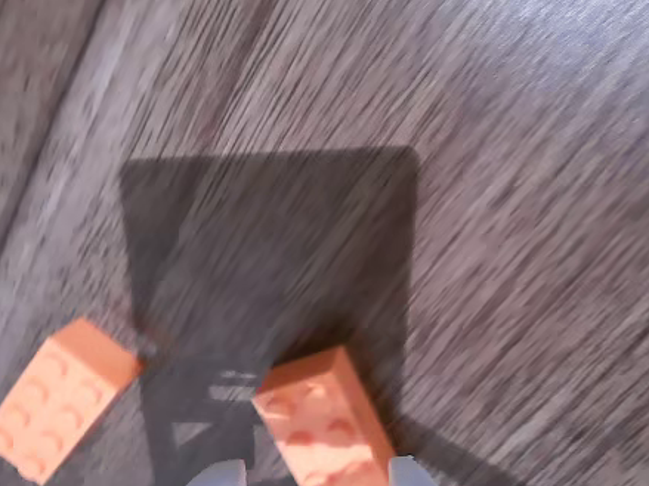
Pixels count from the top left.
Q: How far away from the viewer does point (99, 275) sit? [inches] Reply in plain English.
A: The z-distance from the camera to point (99, 275) is 4.6 in.
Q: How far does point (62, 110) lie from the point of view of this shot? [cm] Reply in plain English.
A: Looking through the camera, point (62, 110) is about 11.1 cm away.
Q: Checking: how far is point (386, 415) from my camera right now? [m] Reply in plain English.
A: The depth of point (386, 415) is 0.109 m.
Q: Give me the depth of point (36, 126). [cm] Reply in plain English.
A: Measured from the camera, point (36, 126) is 11.3 cm away.
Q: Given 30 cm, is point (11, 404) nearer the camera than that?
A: yes
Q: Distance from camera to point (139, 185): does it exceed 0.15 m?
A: no
